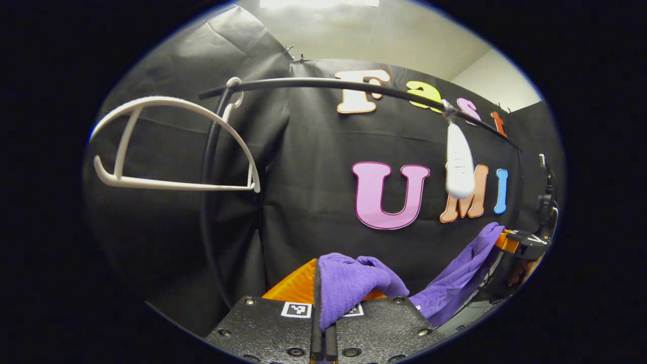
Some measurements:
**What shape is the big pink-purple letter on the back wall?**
A letter U

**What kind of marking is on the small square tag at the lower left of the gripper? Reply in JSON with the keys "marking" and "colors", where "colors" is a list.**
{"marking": "blocky square code pattern", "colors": ["black", "white"]}

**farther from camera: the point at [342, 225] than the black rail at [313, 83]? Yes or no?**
yes

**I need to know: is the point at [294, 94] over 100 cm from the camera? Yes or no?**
no

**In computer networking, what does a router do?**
Forwards data between networks

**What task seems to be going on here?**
A purple piece of fabric is being handled with grippers, perhaps to hang it up.

